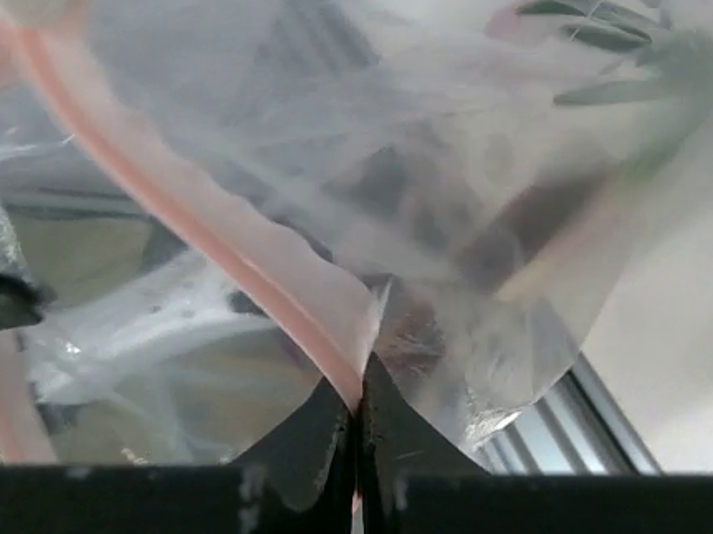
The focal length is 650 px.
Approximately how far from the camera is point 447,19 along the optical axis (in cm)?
46.2

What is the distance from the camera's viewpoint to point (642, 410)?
13.62 inches

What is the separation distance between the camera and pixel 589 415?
0.370m

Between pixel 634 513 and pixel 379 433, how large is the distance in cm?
6.6

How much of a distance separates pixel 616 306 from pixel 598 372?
4.0 cm

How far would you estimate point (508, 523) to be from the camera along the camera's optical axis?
0.033 m

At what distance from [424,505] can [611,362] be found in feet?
1.168

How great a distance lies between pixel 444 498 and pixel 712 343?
33.5 centimetres

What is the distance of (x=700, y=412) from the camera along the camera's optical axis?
32.2 centimetres

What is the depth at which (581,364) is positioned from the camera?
0.374 m

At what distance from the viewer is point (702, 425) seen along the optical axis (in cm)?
32.2

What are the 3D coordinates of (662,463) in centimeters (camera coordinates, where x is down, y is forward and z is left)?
(10.5, 33.6, -16.2)

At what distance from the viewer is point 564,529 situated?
0.032 m

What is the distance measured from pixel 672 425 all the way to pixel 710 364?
0.039m

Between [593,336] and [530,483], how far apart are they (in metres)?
0.360

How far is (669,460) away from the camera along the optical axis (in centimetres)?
33.4

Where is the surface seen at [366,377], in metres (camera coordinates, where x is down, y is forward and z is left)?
(0.022, 0.128, -0.002)

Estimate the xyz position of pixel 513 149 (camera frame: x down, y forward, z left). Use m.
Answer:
(-0.048, 0.270, -0.065)
